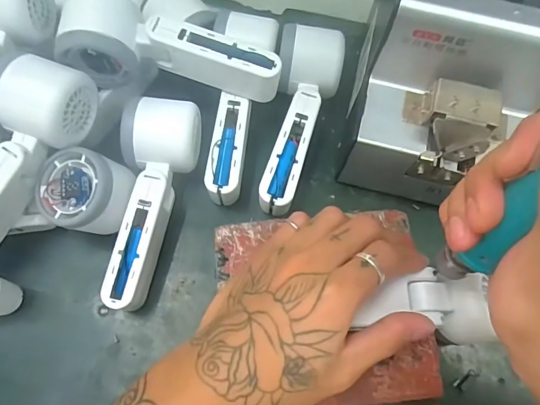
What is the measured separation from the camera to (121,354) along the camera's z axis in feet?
1.022

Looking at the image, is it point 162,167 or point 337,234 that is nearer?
point 337,234

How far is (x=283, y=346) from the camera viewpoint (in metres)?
0.222

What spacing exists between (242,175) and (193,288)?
0.342 ft

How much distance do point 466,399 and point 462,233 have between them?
178 millimetres

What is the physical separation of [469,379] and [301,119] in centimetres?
23.8

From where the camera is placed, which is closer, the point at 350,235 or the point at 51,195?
the point at 350,235

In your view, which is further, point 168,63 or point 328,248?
point 168,63

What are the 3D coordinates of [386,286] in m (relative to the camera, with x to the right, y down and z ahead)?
(0.076, 0.055, 0.273)

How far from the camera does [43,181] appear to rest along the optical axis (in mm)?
301

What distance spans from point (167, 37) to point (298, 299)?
0.688 ft

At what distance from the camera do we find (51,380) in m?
0.307

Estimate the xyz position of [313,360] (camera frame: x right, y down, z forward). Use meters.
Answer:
(0.023, 0.083, 0.221)

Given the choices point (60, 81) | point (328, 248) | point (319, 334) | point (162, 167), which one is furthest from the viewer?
point (162, 167)

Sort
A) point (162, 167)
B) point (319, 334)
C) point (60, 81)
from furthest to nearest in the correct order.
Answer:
point (162, 167) > point (60, 81) > point (319, 334)

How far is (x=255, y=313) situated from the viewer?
0.234m

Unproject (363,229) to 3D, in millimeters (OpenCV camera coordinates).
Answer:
(57, 16, 255)

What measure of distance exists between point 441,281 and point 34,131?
0.969 feet

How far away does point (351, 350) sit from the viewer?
24.0cm

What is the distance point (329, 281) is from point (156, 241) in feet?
0.473

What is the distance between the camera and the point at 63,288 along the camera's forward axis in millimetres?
324

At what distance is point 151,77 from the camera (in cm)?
38.3

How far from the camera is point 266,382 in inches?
8.82
